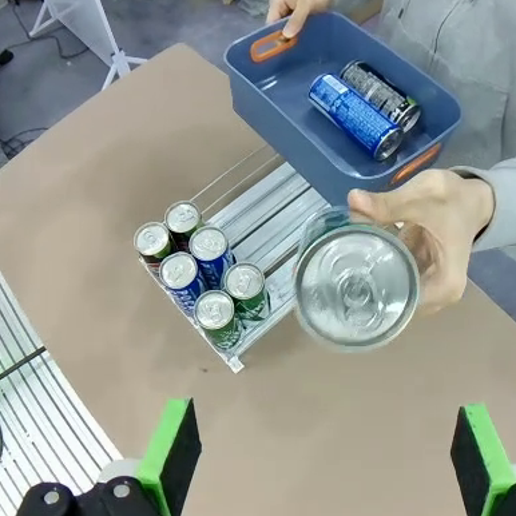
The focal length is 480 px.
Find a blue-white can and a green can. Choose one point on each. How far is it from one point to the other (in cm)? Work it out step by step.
Blue-white can: at (340, 103), depth ~ 58.1 cm
Green can: at (242, 280), depth ~ 61.1 cm
Offset across the image ~ 25.5 cm
Depth offset = 61.1 - 58.1 = 3.0 cm
Distance = sqrt(offset across the image**2 + depth offset**2) = sqrt(25.5**2 + 3.0**2) = 25.7 cm
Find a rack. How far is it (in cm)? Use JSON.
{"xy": [262, 213], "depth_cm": 80.3}
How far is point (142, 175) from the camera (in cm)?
83.6
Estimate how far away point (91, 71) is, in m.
2.08
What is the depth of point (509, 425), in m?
0.69
